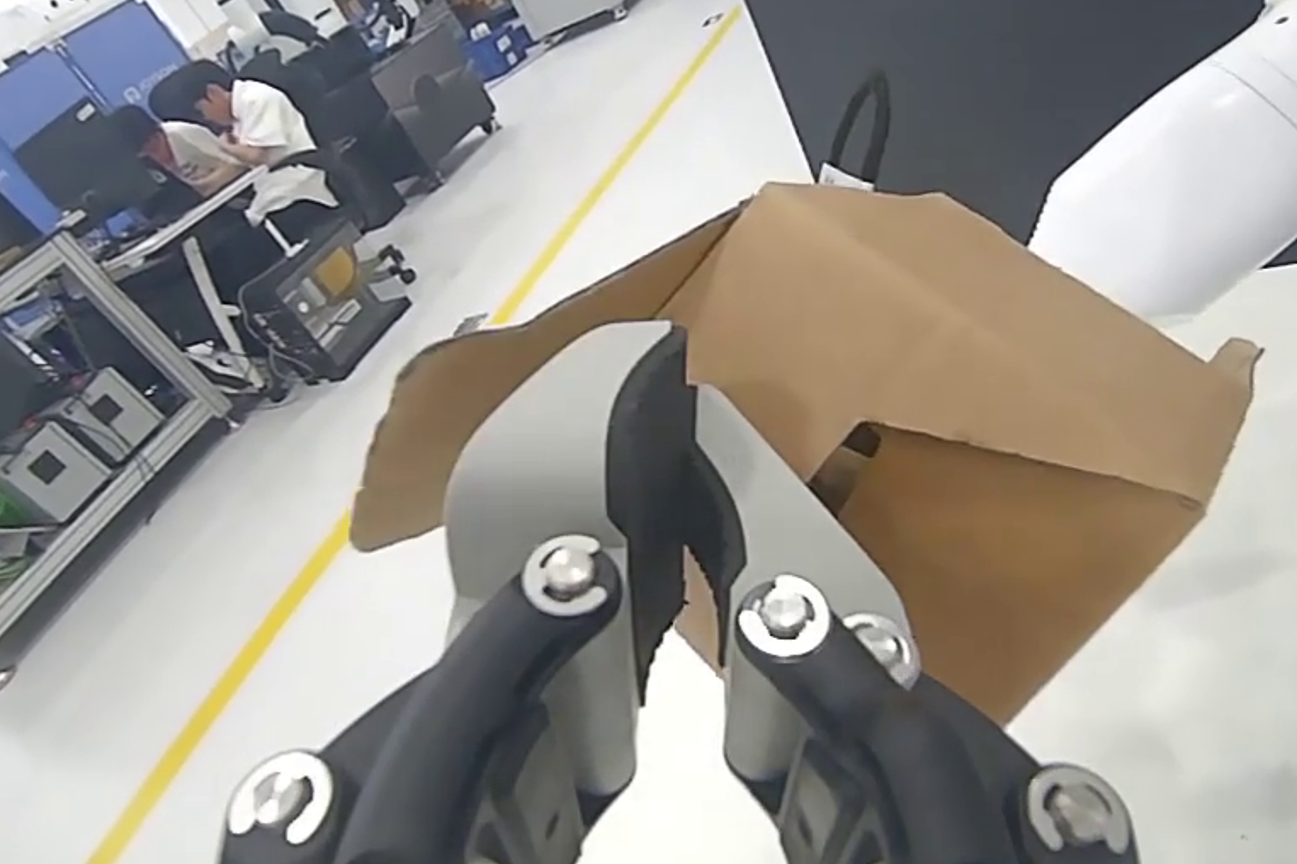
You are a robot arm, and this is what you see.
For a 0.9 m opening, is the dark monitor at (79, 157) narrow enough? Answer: yes
